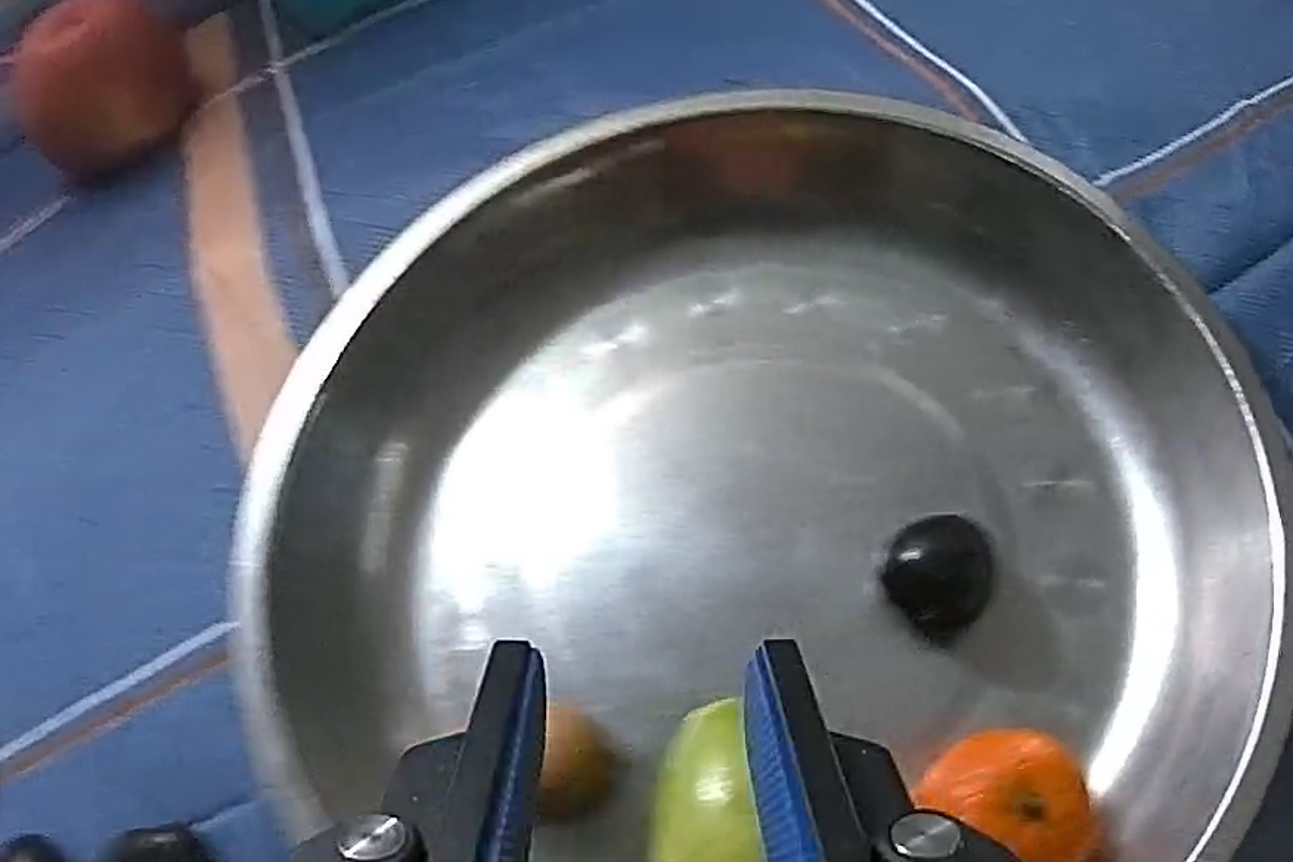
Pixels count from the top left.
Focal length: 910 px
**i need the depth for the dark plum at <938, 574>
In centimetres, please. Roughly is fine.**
18 cm or so.

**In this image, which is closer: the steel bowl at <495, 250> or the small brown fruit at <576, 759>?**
The small brown fruit is closer.

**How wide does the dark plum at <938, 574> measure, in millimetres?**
25 mm, roughly.

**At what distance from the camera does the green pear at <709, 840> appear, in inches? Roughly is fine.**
The camera is 6 in from the green pear at <709, 840>.

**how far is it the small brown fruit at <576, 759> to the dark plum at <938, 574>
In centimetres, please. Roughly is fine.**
Close to 8 cm.

